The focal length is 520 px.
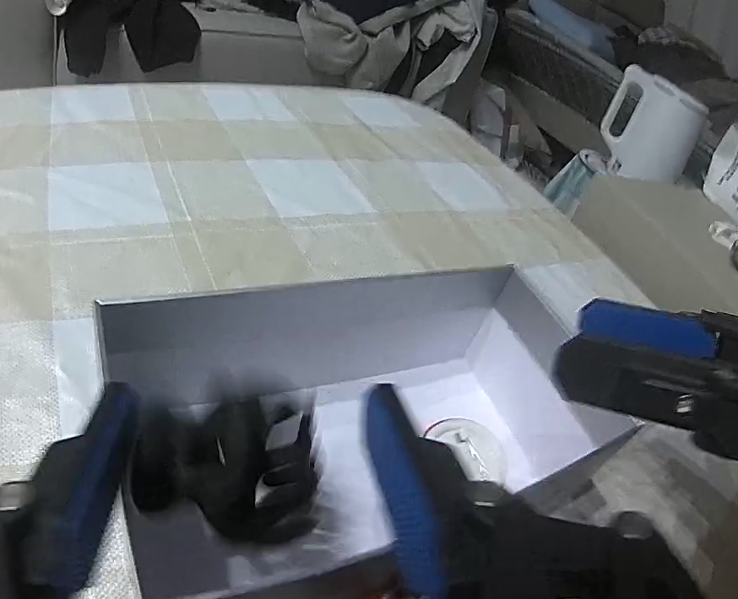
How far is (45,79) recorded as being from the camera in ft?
2.602

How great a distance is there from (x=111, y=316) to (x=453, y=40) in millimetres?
1317

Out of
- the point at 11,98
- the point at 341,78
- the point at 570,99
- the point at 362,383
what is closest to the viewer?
the point at 362,383

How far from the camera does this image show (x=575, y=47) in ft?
5.663

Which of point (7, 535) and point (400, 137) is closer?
point (7, 535)

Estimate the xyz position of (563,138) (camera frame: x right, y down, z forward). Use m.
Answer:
(0.759, -0.578, 1.805)

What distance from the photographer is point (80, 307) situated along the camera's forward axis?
214 millimetres

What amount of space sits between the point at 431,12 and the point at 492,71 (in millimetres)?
775

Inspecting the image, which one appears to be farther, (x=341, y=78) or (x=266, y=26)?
(x=341, y=78)

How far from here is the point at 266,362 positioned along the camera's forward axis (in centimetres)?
19.6

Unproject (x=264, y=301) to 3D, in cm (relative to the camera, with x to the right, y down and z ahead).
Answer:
(-3.5, 0.1, 17.4)

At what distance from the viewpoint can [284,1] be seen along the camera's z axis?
1092 millimetres

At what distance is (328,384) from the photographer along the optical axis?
226 mm

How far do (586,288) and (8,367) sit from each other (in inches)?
14.74

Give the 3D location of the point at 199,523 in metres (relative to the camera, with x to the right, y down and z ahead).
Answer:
(-0.055, 0.079, 0.163)

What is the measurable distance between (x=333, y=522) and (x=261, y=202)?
213mm

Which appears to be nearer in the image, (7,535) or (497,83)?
(7,535)

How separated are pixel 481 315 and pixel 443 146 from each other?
29.5 centimetres

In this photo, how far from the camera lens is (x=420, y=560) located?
79mm

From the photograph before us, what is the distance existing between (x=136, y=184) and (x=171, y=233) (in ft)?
0.186

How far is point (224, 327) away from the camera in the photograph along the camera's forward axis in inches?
6.80

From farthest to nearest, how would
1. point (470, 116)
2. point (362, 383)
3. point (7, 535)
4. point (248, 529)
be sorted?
point (470, 116) > point (362, 383) > point (248, 529) > point (7, 535)

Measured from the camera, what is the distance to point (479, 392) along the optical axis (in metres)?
0.255
